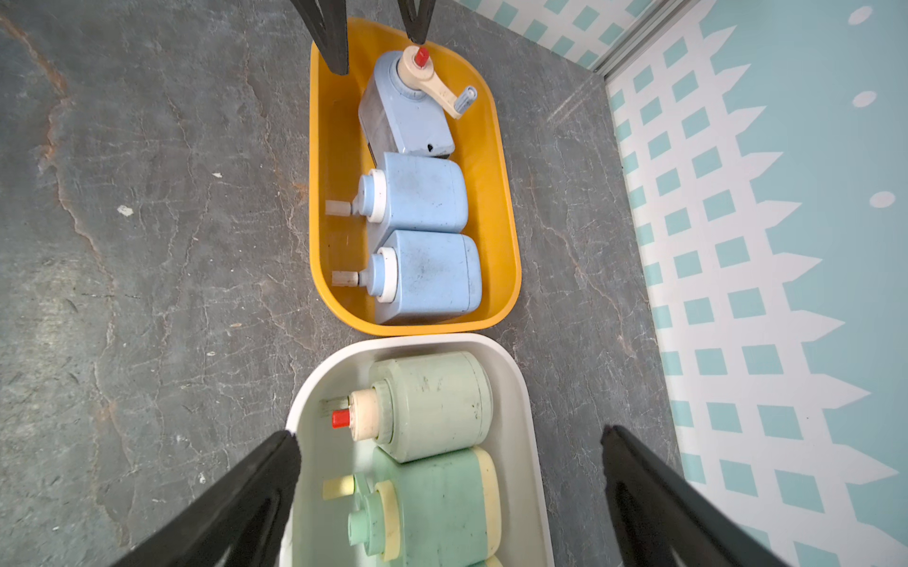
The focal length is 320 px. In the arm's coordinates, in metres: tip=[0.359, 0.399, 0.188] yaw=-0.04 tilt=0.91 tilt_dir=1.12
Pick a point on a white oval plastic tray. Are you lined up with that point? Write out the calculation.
White oval plastic tray: pixel (313, 544)
Where the gripper would land if it went straight down: (368, 428)
Gap right in the image ≈ -0.011 m
Gap up in the image ≈ -0.071 m
Image right, in the arm's axes = (cos(yaw), sin(yaw)) = (cos(-0.04), sin(-0.04)) = (0.999, -0.040)
Image up, in the arm's axes = (-sin(yaw), cos(yaw)) = (0.040, 0.999)
Move = gap right · image right + gap up · image up = -0.011 · (0.999, -0.040) + (-0.071) · (0.040, 0.999) = (-0.014, -0.070) m
Target = tip + move = (0.359, 0.399) + (-0.014, -0.070) = (0.345, 0.329) m
Distance to move = √((-0.014)² + (-0.070)²) = 0.071 m
Lined up (within 0.02 m)? 0.071 ≥ 0.02, so no
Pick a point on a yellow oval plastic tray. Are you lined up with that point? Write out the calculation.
Yellow oval plastic tray: pixel (338, 150)
Where the gripper would land if it went straight down: (368, 428)
Gap right in the image ≈ -0.032 m
Gap up in the image ≈ 0.213 m
Image right, in the arm's axes = (cos(yaw), sin(yaw)) = (cos(-0.04), sin(-0.04)) = (0.999, -0.040)
Image up, in the arm's axes = (-sin(yaw), cos(yaw)) = (0.040, 0.999)
Move = gap right · image right + gap up · image up = -0.032 · (0.999, -0.040) + 0.213 · (0.040, 0.999) = (-0.023, 0.214) m
Target = tip + move = (0.359, 0.399) + (-0.023, 0.214) = (0.336, 0.613) m
Distance to move = √((-0.023)² + 0.214²) = 0.215 m
Lined up (within 0.02 m)? 0.215 ≥ 0.02, so no
